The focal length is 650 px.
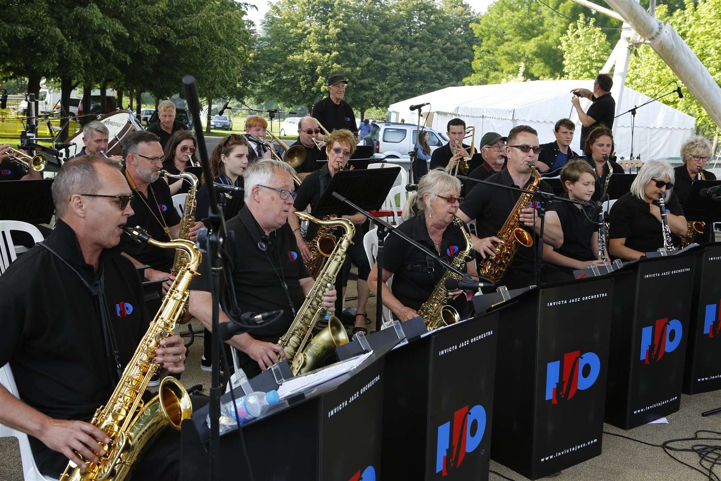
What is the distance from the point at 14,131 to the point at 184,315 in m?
22.5

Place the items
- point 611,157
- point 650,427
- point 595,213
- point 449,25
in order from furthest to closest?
point 449,25
point 611,157
point 595,213
point 650,427

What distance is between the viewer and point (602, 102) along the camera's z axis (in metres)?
8.73

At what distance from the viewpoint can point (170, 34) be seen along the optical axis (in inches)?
847

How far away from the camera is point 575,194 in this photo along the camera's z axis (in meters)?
5.60

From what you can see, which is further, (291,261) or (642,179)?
(642,179)

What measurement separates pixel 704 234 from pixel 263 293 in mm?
5936

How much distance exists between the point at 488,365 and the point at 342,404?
1290 millimetres

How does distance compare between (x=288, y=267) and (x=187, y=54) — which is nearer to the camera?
(x=288, y=267)

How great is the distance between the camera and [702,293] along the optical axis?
16.6 feet

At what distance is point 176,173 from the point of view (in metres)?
7.17

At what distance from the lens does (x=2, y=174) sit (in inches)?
269

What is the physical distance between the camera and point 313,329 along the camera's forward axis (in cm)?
451

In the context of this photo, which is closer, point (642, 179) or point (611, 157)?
point (642, 179)

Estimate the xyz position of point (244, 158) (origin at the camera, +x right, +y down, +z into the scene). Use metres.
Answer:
(-1.10, -0.77, 6.20)

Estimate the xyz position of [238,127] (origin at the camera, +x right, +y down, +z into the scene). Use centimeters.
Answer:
(-1200, -1117, 6444)

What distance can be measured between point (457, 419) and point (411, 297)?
4.95 feet

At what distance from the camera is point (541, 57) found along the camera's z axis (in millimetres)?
40875

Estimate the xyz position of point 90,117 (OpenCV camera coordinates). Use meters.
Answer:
(-7.39, -3.35, 17.86)

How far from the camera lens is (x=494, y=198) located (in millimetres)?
5617

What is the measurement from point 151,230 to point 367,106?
42.2 m

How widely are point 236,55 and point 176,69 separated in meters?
5.67

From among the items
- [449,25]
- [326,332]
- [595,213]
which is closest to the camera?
[326,332]
